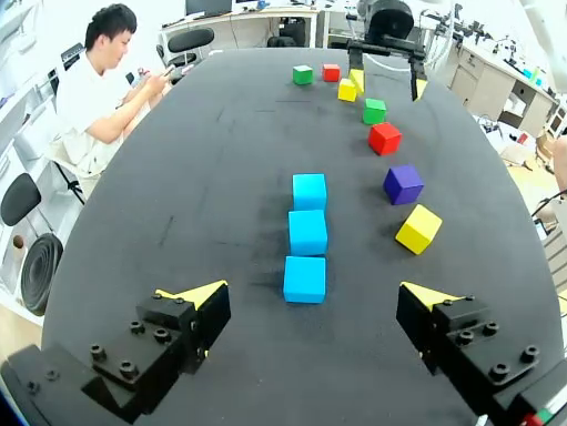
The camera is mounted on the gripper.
Prompt: Is distance camera to the surface at (231, 46) smaller than 1500 millimetres?
Options: Yes | No
Response: No

Prompt: Can you tell how much farther the camera is from the surface at (198, 37) than from the surface at (274, 330)?
Options: 449 millimetres | 960 millimetres
Response: 960 millimetres

Prompt: closer to camera: the surface at (361, 135) or the surface at (201, 224)?
Options: the surface at (361, 135) | the surface at (201, 224)
Response: the surface at (201, 224)

Prompt: how far away is the surface at (305, 350) from the camera in this shot
Options: 164 millimetres | 248 millimetres
Response: 164 millimetres

Prompt: What's the distance from my viewpoint to the surface at (367, 334)?
Options: 86 millimetres | 166 millimetres
Response: 166 millimetres

Prompt: The surface at (231, 46) is how far from the surface at (274, 330)?
Options: 3010 millimetres | 1569 millimetres
Response: 3010 millimetres

